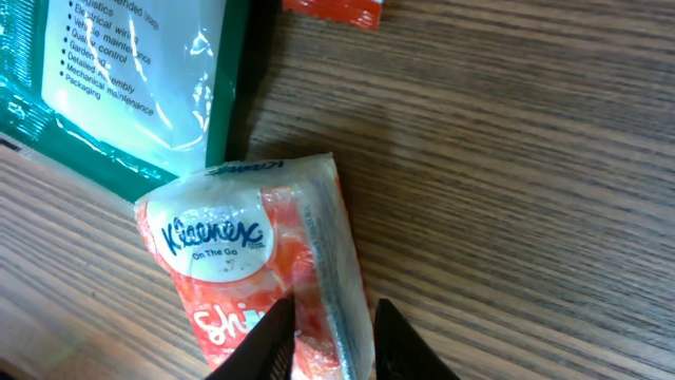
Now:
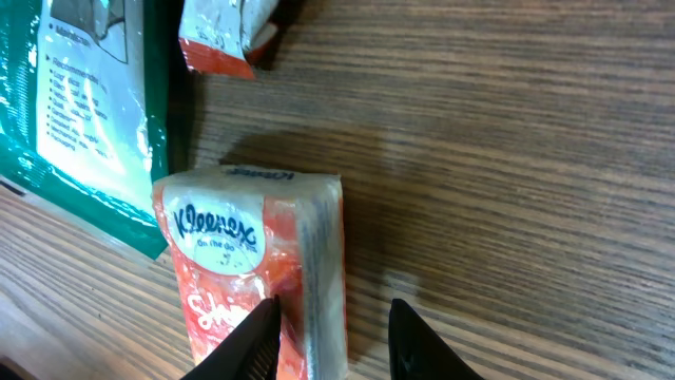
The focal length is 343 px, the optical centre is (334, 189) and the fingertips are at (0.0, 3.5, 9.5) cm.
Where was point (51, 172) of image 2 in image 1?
[54, 124]
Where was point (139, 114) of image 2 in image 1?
[207, 58]
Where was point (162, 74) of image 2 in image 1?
[245, 9]
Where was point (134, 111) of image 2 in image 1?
[199, 54]
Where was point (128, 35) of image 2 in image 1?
out of view
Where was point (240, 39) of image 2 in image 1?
out of view
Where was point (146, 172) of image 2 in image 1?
[200, 133]
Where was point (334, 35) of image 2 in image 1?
out of view
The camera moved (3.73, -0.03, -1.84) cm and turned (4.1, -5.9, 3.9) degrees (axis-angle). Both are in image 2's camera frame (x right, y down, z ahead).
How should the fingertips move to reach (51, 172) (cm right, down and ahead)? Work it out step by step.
In image 1: (54, 124)
Lens distortion: small
Corrected for the turn = (54, 124) rotated by (-4.1, 5.9, -3.9) degrees = (108, 169)
Shift in x = 108 - 51 = 57 px
Pixels from centre = 108 - 334 = -226 px
Depth = (focal length · move right - pixels from centre · move ahead) / shift = (343 · 3.73 - (-226) · (-1.84)) / 57 = (1279.39 - 415.84) / 57 = 863.55 / 57 = 15.1 cm
Right of the camera ≈ -12.6 cm
Down from the camera ≈ -0.7 cm
Offset = (right, down, depth) - fingertips = (-12.6, -0.7, 15.1) - (0.0, 3.5, 9.5) = (-12.6, -4.2, 5.6) cm
Between the fingers? no
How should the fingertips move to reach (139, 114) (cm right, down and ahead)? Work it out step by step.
In image 1: (207, 58)
Lens distortion: small
Corrected for the turn = (207, 58) rotated by (-4.1, 5.9, -3.9) degrees = (241, 96)
Shift in x = 241 - 139 = 102 px
Pixels from centre = 241 - 334 = -93 px
Depth = (focal length · move right - pixels from centre · move ahead) / shift = (343 · 3.73 - (-93) · (-1.84)) / 102 = (1279.39 - 171.12) / 102 = 1108.27 / 102 = 10.9 cm
Right of the camera = (x - centre x) · depth / focal length = (139 - 334) · 10.9 / 343 = -6.2 cm
Down from the camera = (y - centre y) · depth / focal length = (114 - 189) · 10.9 / 343 = -2.4 cm
Offset = (right, down, depth) - fingertips = (-6.2, -2.4, 10.9) - (0.0, 3.5, 9.5) = (-6.2, -5.9, 1.4) cm
Between the fingers? no
